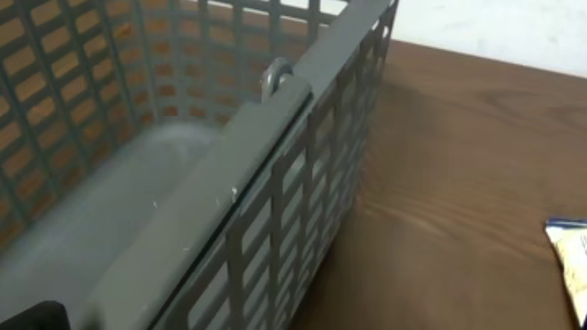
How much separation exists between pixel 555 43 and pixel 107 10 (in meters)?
0.55

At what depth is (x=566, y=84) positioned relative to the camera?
66.5 centimetres

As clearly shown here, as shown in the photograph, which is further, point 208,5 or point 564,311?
point 208,5

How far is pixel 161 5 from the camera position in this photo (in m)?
0.49

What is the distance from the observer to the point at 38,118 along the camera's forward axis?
433 mm

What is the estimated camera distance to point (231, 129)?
0.485 feet

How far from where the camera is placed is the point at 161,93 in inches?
21.57

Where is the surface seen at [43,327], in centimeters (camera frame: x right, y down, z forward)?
(-4.4, 2.8, 9.5)

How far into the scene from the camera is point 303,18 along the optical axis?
427 millimetres

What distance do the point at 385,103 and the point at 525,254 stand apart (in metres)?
0.25

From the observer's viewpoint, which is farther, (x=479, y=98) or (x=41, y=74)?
(x=479, y=98)

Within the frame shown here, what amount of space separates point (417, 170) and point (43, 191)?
0.35 meters

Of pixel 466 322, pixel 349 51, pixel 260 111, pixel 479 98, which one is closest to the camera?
pixel 260 111

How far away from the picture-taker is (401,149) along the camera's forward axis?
1.869 ft

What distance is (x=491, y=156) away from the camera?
559mm

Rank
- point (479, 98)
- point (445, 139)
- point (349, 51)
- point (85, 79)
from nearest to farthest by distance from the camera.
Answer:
point (349, 51) < point (85, 79) < point (445, 139) < point (479, 98)

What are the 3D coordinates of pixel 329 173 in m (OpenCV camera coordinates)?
(0.021, 0.005, 0.311)

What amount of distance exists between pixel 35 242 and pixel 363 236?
27.8 cm

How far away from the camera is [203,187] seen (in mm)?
133

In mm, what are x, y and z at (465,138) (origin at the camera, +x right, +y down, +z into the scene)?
(191, -30, 583)

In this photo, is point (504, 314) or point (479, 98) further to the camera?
point (479, 98)

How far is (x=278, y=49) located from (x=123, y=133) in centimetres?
18.6

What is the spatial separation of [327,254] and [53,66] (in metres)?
0.28
